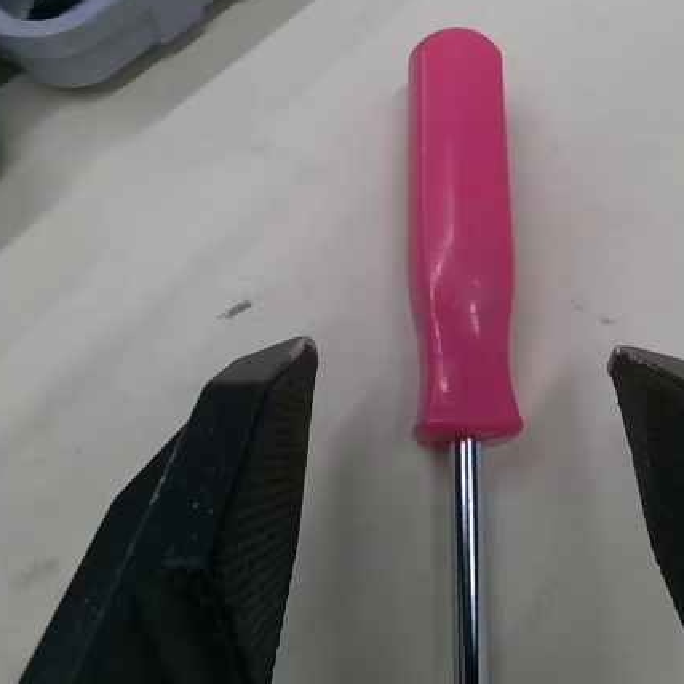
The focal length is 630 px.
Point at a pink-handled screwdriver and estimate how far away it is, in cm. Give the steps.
Location: (461, 221)
Opposite edges: (422, 364), (509, 360)
Size in pixels = √((509 − 422)² + (364 − 360)²) = 87 px
True size ≈ 1.5 cm
Distance = focal length × true size ÷ size in pixels = 630 × 1.5 ÷ 87 = 10.9 cm
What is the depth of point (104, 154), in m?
0.133
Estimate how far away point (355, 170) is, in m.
0.137
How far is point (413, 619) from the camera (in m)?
0.101
